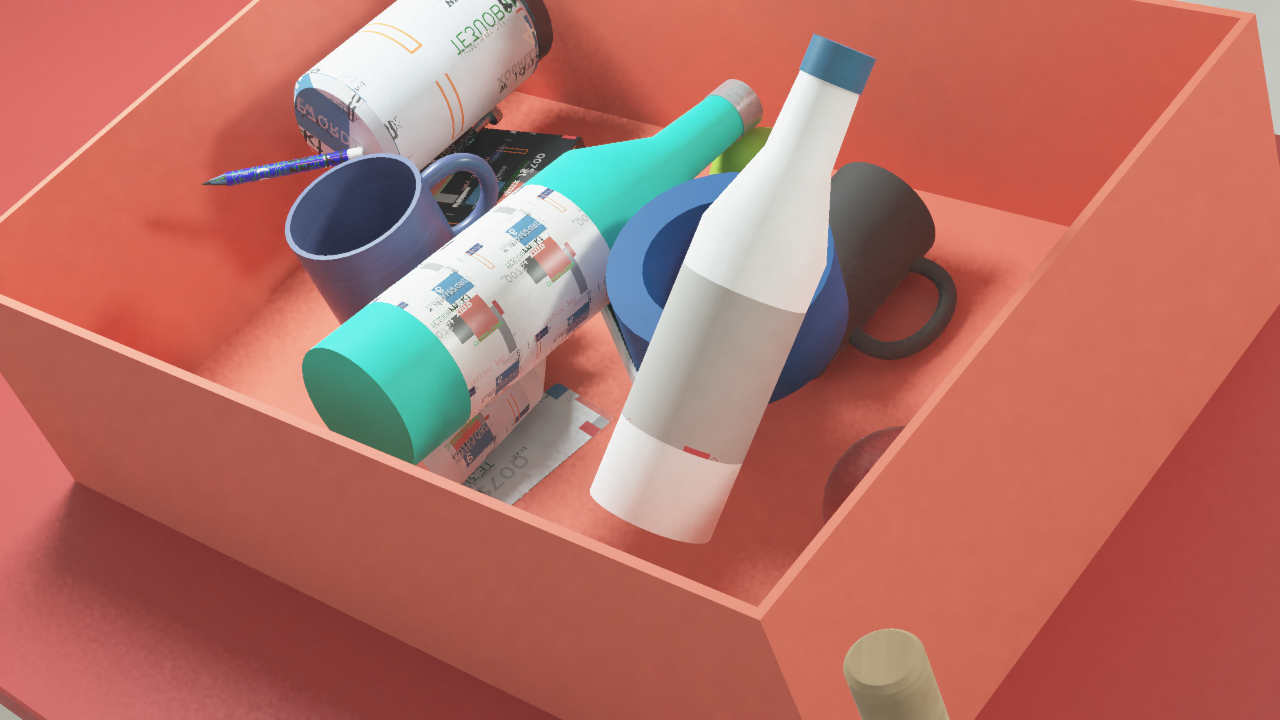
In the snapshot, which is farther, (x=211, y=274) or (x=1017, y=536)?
(x=211, y=274)

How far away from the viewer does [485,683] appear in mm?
1117

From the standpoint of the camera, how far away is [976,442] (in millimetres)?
946

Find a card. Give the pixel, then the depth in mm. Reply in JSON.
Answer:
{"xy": [538, 445], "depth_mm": 1230}

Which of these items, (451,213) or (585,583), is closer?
(585,583)

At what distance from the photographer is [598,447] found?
1.214m

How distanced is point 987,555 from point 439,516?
24.5cm

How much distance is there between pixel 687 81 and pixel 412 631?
0.412 metres

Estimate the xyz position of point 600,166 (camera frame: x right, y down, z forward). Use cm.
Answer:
(-2.0, -9.9, 113.7)

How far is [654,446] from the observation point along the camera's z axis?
3.242 feet

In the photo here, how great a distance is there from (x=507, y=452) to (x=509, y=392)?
4.0 cm

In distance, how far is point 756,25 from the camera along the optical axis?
50.39 inches

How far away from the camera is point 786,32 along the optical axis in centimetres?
126.7

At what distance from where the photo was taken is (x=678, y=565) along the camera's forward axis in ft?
3.708

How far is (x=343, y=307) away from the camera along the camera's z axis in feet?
3.959

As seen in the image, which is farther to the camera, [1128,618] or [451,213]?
[451,213]

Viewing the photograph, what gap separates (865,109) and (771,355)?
0.325m

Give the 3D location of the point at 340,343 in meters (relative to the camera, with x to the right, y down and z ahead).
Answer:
(-0.143, -0.008, 1.054)
